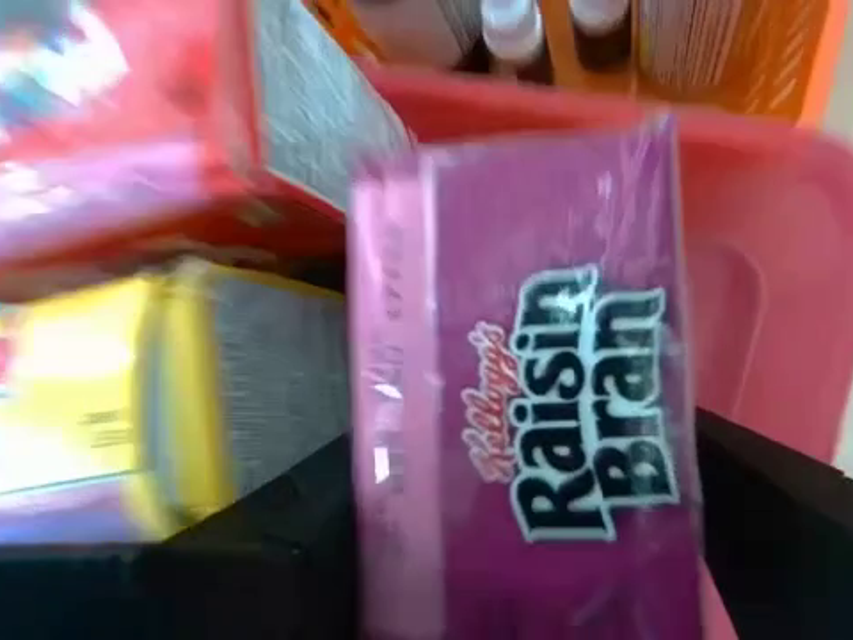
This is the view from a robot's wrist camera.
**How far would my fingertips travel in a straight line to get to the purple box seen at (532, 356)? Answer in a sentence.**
The purple box seen at (532, 356) is located 4.7 cm from the end effector's fingertips.

